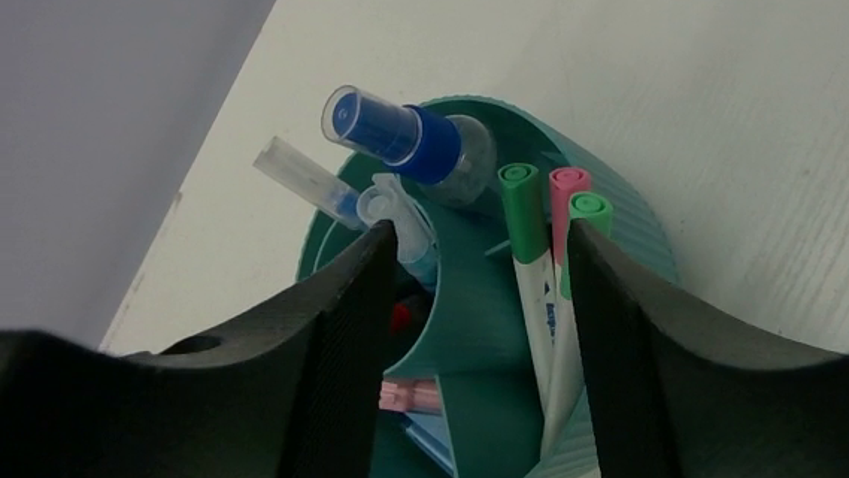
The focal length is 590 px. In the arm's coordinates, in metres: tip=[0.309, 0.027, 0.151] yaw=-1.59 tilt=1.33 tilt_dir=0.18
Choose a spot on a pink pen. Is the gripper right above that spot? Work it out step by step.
Pink pen: pixel (564, 197)
Going straight down, the gripper lands at: (555, 248)
Error right in the image ~ 0.008 m
Error up in the image ~ 0.013 m
Image right, in the arm's axes = (cos(yaw), sin(yaw)) = (cos(-1.59), sin(-1.59)) = (-0.019, -1.000)
Image up, in the arm's axes = (-sin(yaw), cos(yaw)) = (1.000, -0.019)
Move = error right * image right + error up * image up = 0.008 * (-0.019, -1.000) + 0.013 * (1.000, -0.019) = (0.013, -0.008) m
Goal = tip + move = (0.309, 0.027) + (0.013, -0.008) = (0.322, 0.019) m
Distance to move = sqrt(0.013**2 + (-0.008)**2) = 0.015 m
Lined up (within 0.02 m)? 0.015 < 0.02, so yes
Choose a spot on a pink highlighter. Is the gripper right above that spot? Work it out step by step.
Pink highlighter: pixel (406, 395)
Going straight down, the gripper lands at: (555, 248)
Error right in the image ~ -0.079 m
Error up in the image ~ -0.042 m
Image right, in the arm's axes = (cos(yaw), sin(yaw)) = (cos(-1.59), sin(-1.59)) = (-0.019, -1.000)
Image up, in the arm's axes = (-sin(yaw), cos(yaw)) = (1.000, -0.019)
Move = error right * image right + error up * image up = -0.079 * (-0.019, -1.000) + (-0.042) * (1.000, -0.019) = (-0.040, 0.080) m
Goal = tip + move = (0.309, 0.027) + (-0.040, 0.080) = (0.269, 0.107) m
Distance to move = sqrt((-0.040)**2 + 0.080**2) = 0.089 m
Lined up (within 0.02 m)? 0.089 >= 0.02, so no
